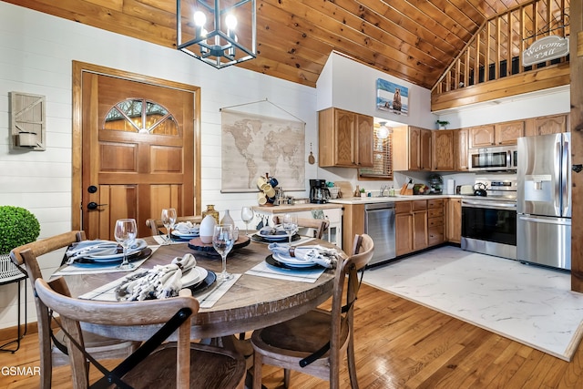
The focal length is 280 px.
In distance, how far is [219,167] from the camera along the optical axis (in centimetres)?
335

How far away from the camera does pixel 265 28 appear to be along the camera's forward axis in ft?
10.9

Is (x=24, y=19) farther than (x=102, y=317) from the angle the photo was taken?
Yes

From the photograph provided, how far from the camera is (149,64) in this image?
113 inches

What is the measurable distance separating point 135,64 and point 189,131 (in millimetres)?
796

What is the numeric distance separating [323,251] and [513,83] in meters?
5.13

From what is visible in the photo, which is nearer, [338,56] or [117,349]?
[117,349]

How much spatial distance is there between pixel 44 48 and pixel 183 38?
1202 millimetres

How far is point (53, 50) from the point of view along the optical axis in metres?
2.38

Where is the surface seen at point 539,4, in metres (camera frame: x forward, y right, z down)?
(4.64, 4.07, -3.13)

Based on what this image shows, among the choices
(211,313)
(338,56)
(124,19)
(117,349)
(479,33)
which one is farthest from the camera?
(479,33)

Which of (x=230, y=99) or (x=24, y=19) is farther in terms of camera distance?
(x=230, y=99)

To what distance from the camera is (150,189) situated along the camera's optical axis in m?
2.94

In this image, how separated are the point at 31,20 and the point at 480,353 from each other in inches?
169

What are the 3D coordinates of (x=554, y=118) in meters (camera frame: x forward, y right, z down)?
(4.33, 4.03, -1.16)

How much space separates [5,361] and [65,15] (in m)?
2.72

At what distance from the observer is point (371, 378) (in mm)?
1777

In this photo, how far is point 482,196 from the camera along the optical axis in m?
5.04

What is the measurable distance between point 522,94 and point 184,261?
222 inches

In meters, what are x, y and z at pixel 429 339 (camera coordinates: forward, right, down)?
(2.21, 1.08, 1.14)

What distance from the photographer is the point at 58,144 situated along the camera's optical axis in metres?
2.41

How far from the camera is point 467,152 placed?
17.3ft

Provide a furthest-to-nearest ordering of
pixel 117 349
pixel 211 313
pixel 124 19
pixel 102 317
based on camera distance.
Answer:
pixel 124 19, pixel 117 349, pixel 211 313, pixel 102 317
